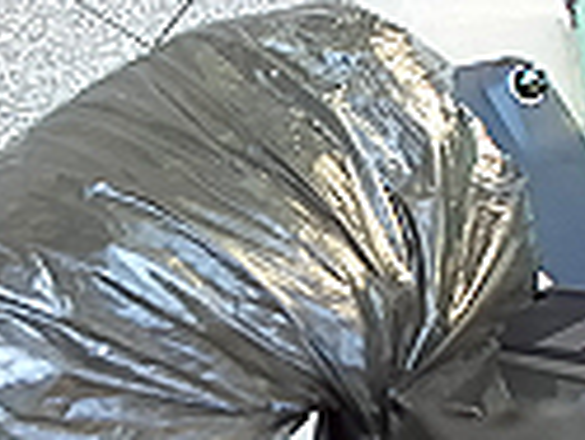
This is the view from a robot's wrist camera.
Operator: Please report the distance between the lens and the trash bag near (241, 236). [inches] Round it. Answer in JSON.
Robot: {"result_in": 5}
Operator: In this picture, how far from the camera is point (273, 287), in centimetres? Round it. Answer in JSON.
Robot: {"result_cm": 11}
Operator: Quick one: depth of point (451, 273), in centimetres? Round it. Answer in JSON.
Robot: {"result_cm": 13}
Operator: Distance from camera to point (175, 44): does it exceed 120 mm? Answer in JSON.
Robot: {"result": true}
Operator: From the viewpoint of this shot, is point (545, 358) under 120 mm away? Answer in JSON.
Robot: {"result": false}
